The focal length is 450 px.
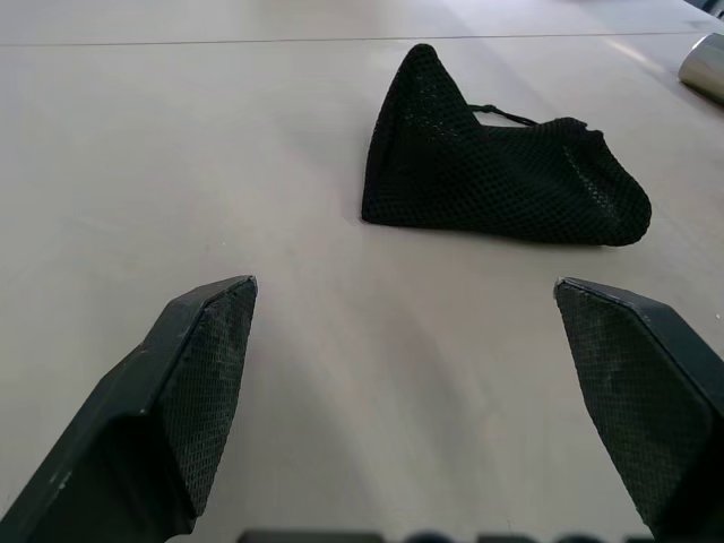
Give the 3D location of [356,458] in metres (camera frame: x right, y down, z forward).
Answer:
(-0.001, 0.052, 0.125)

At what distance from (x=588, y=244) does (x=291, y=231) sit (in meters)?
0.137

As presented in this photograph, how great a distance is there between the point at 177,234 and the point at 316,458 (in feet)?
0.318

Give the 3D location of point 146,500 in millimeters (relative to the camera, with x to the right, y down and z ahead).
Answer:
(-30, 31, 61)

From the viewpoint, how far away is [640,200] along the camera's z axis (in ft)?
0.697

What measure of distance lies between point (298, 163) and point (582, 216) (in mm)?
132

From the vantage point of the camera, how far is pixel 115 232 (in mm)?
161

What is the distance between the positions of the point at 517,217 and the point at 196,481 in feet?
0.549

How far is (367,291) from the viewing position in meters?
0.166

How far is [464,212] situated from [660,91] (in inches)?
10.99

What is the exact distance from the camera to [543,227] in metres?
0.197

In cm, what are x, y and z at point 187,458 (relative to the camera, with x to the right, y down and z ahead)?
(-2.5, 2.7, 6.4)

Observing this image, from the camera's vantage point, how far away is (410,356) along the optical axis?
151 millimetres

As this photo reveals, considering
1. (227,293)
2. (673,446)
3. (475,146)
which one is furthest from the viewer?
(475,146)

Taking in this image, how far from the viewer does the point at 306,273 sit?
0.166 metres

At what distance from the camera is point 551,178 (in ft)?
0.719

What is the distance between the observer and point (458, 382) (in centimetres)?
14.7

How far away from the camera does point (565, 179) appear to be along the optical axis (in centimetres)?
22.2

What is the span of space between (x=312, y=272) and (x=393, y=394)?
54mm

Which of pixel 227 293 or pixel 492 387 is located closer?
pixel 227 293

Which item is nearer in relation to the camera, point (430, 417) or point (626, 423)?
point (626, 423)

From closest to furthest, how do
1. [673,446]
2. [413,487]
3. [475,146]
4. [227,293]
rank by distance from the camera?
[673,446] → [227,293] → [413,487] → [475,146]
